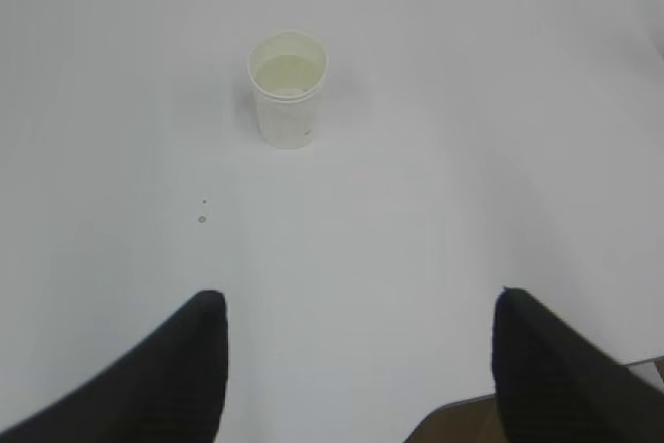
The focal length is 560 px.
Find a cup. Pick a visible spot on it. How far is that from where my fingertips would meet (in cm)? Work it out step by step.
Where the fingertips would meet: pixel (360, 332), depth ≈ 12.0 cm
Cup: pixel (287, 67), depth ≈ 51.9 cm
Forward = object depth − fingertip depth = 51.9 − 12.0 = 39.9 cm
Right of the fingertips ≈ -6.0 cm
Down from the fingertips ≈ -13.9 cm
Straight-line distance = √(forward² + right² + down²) = √(39.9² + (-6.0)² + (-13.9)²) = 42.7 cm
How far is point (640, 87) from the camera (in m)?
0.623
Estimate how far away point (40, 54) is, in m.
0.568
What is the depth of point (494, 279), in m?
0.480
